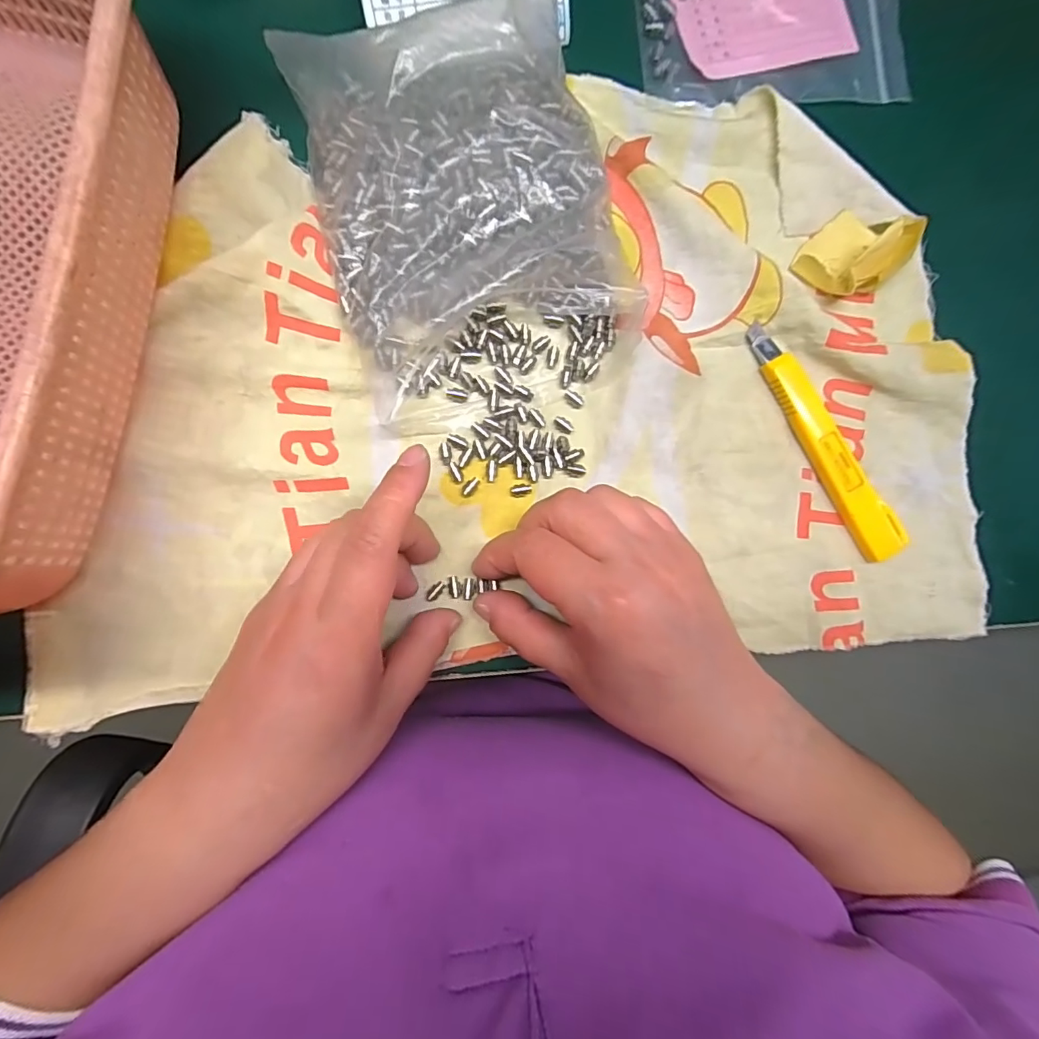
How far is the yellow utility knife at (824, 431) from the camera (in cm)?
25.6
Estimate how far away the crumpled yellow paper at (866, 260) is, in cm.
25.5
